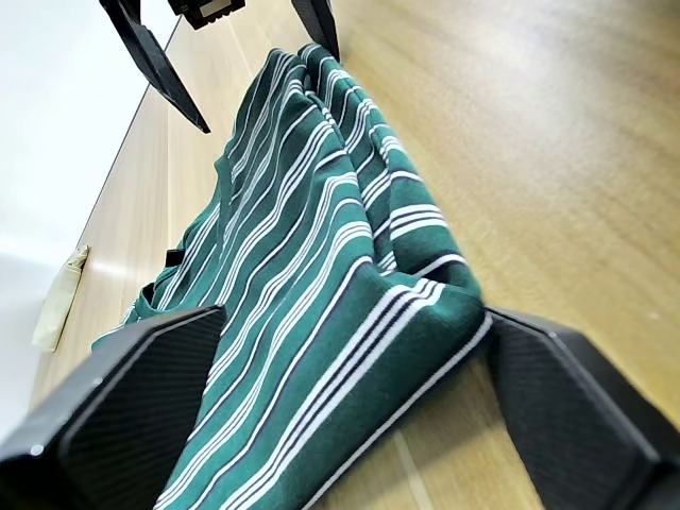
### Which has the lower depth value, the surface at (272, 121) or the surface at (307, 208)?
The surface at (307, 208).

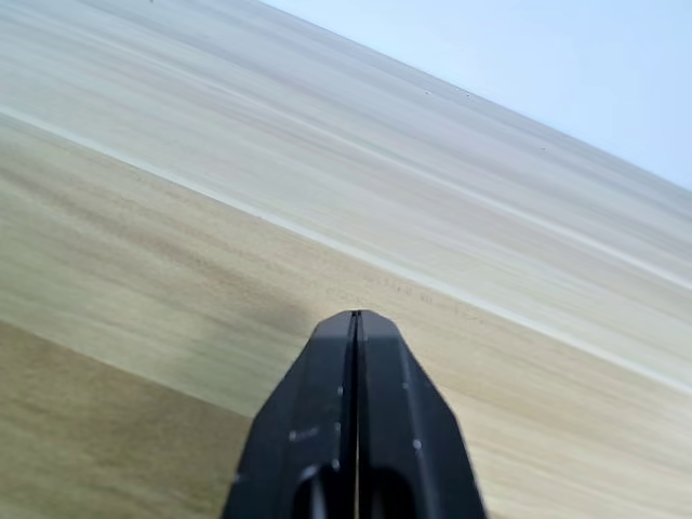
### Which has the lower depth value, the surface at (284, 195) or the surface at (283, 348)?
The surface at (283, 348).

